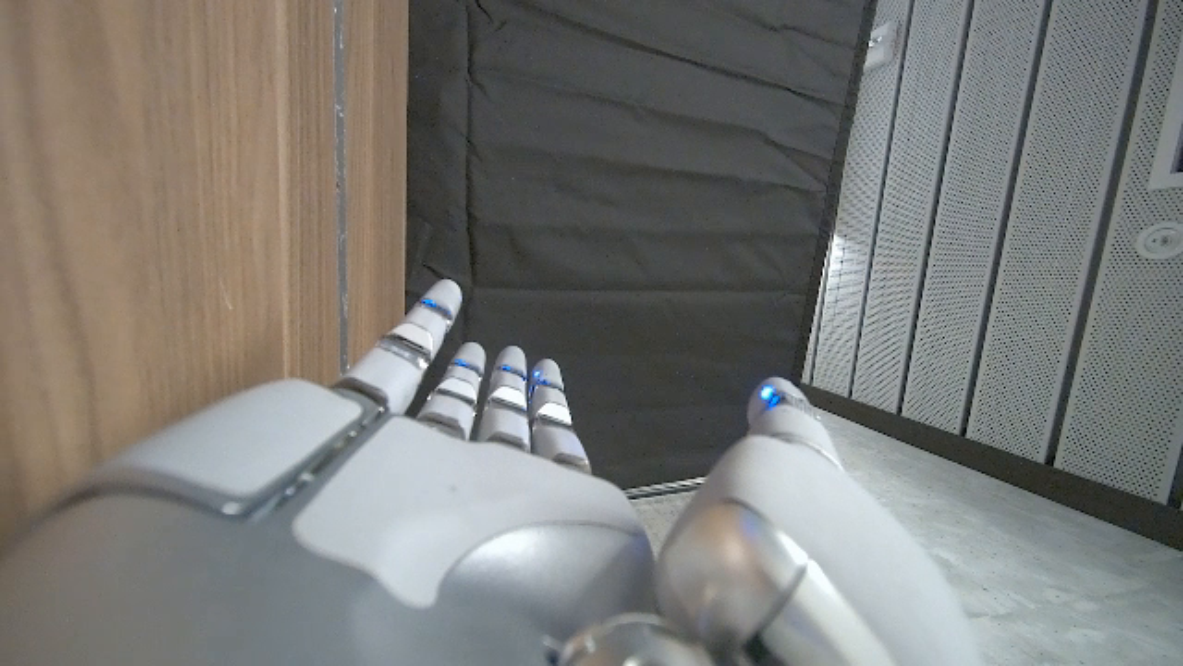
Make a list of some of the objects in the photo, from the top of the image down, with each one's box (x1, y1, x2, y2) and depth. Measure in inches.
1. black fabric panel: [409, 0, 869, 487]; 28.1 in
2. wooden cabinet: [0, 0, 407, 540]; 5.1 in

